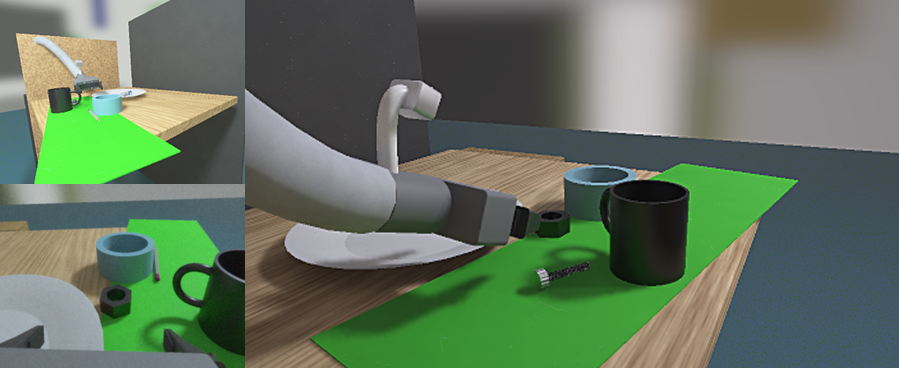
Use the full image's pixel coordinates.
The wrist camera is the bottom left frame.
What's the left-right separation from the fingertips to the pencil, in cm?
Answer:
right 7.6
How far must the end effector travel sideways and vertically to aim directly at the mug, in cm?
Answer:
right 10.9 and up 1.9
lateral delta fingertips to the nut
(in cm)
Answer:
right 0.9
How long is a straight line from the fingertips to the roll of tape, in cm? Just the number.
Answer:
14.0
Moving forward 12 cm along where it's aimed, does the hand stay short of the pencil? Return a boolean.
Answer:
true
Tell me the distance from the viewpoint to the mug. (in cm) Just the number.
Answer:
16.7
